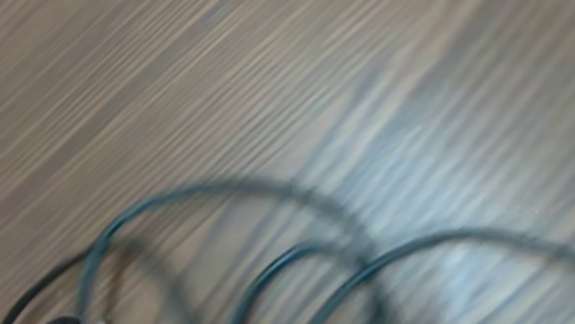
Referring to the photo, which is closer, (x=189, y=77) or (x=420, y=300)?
(x=420, y=300)

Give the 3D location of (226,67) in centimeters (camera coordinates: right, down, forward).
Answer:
(-3.3, -5.2, 29.0)

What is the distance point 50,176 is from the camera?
29.6cm

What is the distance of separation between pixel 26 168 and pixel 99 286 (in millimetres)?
81

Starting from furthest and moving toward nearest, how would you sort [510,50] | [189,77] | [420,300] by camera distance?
[189,77] > [510,50] > [420,300]

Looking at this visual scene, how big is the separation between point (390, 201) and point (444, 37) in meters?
0.09

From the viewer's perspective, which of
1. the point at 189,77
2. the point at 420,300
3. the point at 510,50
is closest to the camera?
the point at 420,300

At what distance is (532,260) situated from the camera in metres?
0.23

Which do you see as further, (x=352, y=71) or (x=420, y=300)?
(x=352, y=71)

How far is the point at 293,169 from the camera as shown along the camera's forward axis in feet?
0.87

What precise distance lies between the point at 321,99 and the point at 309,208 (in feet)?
0.19

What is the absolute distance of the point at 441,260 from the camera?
238 millimetres

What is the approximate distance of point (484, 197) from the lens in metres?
0.24

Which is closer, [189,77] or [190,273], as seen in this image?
[190,273]

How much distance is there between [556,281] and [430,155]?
83 mm

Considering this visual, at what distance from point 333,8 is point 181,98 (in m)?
0.10

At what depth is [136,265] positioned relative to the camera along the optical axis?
0.27 metres

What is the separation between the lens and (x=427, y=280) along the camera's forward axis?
23.7 cm

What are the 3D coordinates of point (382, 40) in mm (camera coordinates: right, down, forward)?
(51, -65, 274)

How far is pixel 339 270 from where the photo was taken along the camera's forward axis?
24.7cm

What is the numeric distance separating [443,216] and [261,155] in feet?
0.32

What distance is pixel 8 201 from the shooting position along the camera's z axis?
0.30 m

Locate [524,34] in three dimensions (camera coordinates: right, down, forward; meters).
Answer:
(0.123, -0.066, 0.258)
